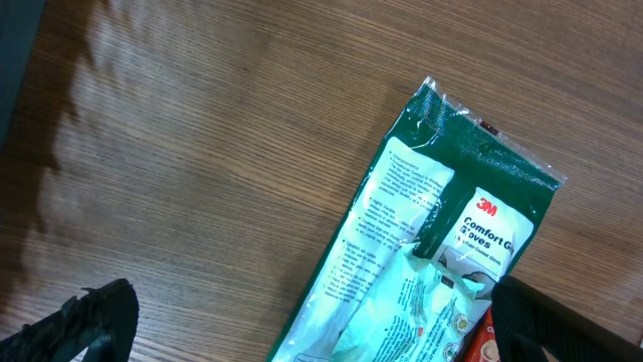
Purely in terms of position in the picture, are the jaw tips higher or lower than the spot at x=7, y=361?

higher

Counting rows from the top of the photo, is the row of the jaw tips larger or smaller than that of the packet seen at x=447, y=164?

larger

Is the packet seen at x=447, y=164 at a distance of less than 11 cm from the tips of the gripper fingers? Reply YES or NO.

NO

